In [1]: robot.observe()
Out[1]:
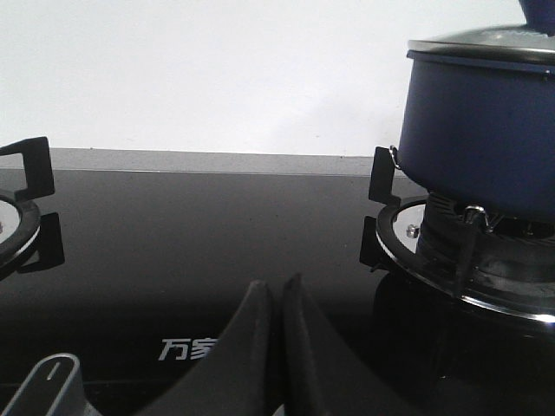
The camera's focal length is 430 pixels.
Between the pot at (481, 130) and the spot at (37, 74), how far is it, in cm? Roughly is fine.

48 cm.

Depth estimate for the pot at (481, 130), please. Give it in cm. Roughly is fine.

24 cm.

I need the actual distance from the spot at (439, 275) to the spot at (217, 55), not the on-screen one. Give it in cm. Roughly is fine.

36 cm.

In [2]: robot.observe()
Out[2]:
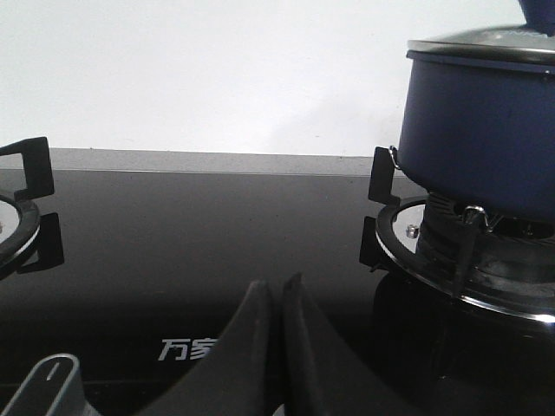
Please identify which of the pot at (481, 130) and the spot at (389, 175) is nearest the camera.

The pot at (481, 130).

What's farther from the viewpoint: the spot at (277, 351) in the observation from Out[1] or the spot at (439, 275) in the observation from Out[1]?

The spot at (439, 275) in the observation from Out[1].

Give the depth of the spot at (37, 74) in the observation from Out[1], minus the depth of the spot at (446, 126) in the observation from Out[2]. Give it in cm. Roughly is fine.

24 cm.

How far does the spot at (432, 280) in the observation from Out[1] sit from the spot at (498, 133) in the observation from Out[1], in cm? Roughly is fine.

10 cm.

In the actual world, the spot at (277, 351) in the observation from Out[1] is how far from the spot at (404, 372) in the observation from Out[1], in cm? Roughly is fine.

13 cm.

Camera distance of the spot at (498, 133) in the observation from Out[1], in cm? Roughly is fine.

23 cm.

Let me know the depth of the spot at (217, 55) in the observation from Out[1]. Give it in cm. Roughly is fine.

51 cm.

